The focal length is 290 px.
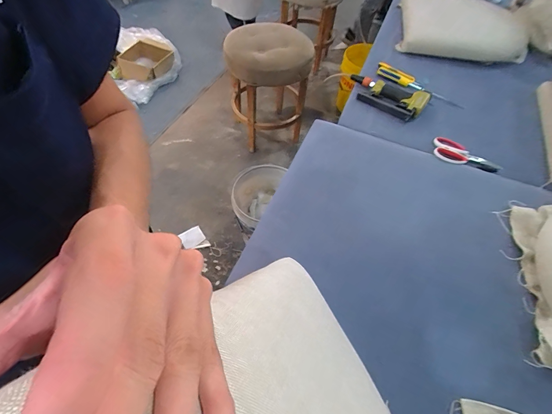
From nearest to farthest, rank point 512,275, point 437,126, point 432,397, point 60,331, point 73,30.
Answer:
1. point 60,331
2. point 73,30
3. point 432,397
4. point 512,275
5. point 437,126

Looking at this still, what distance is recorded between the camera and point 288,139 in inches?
75.72

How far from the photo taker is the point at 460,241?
0.64m

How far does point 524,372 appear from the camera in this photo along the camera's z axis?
1.677 feet

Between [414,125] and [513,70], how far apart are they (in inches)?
17.67

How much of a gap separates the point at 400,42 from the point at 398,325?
1025mm

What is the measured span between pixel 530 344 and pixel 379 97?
2.364 ft

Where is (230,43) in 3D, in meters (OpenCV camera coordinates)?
(-0.242, -0.864, 1.547)

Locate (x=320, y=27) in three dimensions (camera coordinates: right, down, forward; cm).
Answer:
(34.4, -138.9, 226.2)

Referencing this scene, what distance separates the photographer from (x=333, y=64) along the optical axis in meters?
2.35

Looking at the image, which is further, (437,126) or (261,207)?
(261,207)

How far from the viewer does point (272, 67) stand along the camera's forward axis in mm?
1449

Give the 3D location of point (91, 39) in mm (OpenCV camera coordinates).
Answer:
(-168, -153, 267)

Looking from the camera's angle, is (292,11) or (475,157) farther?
(292,11)

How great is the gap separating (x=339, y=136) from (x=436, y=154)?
0.27 m

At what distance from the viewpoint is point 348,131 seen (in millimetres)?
842

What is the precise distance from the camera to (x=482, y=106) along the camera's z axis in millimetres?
906

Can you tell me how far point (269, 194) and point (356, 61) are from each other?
1123 millimetres

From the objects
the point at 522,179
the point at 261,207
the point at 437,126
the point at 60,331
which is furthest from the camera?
the point at 261,207

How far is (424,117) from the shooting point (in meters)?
0.91

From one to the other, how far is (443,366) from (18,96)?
658 mm

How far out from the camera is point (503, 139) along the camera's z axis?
0.80m

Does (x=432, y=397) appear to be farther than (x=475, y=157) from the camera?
No
